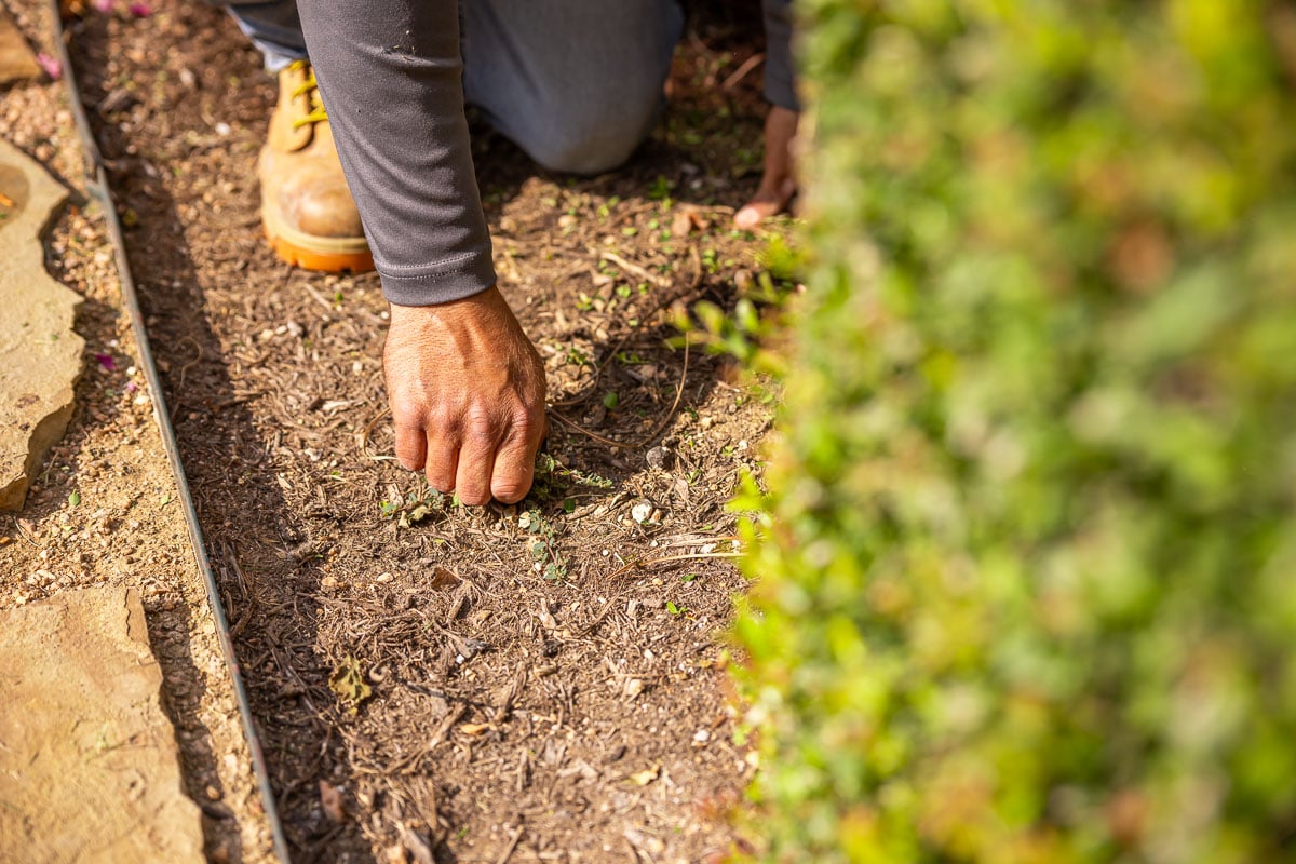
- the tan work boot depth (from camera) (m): 1.53
